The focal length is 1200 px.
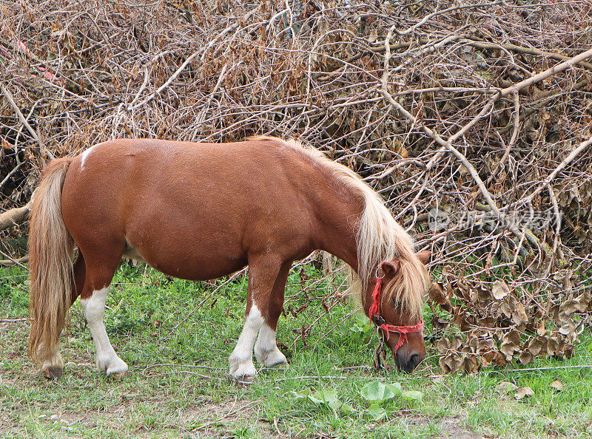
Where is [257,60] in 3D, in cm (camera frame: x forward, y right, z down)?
(1052, -33, -140)

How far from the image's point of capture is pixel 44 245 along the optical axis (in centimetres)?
756

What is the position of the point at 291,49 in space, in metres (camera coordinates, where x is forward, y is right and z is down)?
(10.48, -0.04, -1.49)

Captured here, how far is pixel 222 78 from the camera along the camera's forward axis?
34.3 feet

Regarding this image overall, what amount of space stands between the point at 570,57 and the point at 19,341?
5.72m

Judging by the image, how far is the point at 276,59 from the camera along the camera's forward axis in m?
10.4

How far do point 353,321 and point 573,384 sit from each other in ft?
8.48

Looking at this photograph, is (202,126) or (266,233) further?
(202,126)

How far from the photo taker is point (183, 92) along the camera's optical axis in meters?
11.5

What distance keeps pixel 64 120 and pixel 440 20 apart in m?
3.88

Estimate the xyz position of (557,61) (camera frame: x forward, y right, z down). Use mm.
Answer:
(11344, 2478, -1497)

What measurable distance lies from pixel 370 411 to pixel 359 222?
1487 mm

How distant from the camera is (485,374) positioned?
7.44 m

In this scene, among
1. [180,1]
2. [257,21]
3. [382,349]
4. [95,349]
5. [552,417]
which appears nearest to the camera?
[552,417]

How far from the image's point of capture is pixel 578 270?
10070mm

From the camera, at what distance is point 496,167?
10.1 m

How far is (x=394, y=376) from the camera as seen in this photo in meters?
7.45

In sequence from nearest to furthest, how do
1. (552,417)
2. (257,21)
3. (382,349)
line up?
(552,417), (382,349), (257,21)

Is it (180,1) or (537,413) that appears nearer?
(537,413)

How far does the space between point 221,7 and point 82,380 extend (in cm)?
623

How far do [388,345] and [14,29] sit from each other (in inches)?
270

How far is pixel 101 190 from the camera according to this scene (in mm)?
7332
